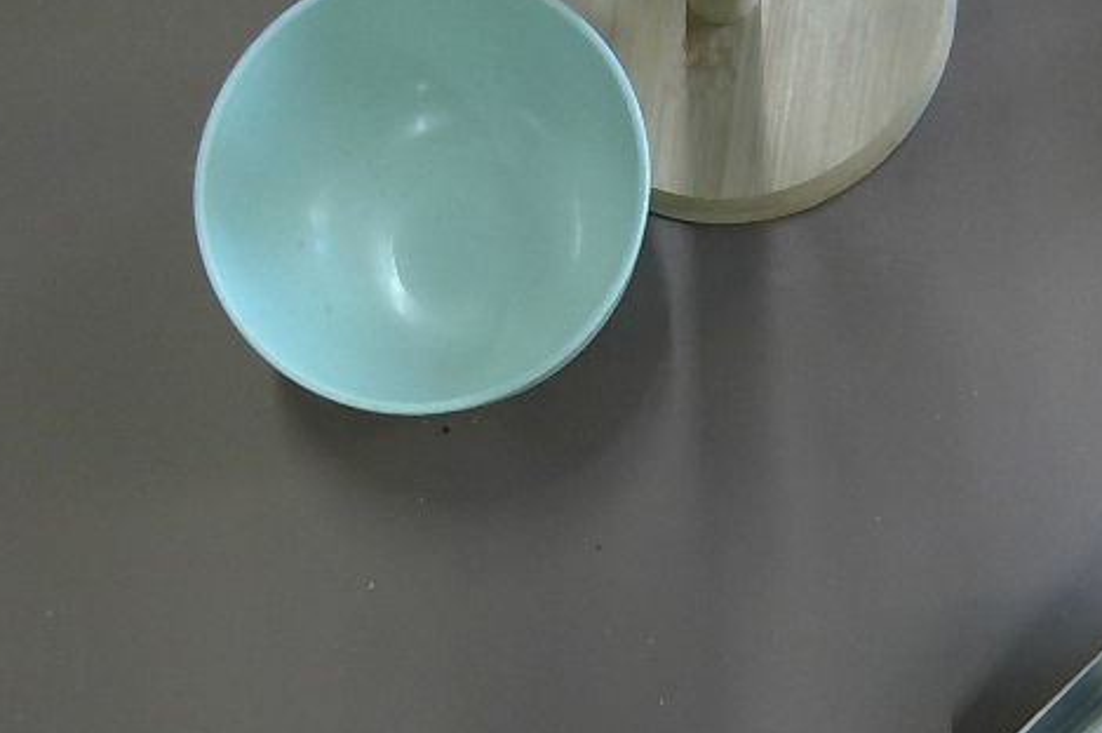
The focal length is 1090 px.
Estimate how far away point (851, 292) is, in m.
0.360
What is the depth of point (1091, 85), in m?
0.358
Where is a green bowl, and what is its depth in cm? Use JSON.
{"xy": [424, 189], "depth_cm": 36.0}
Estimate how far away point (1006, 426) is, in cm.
35.3
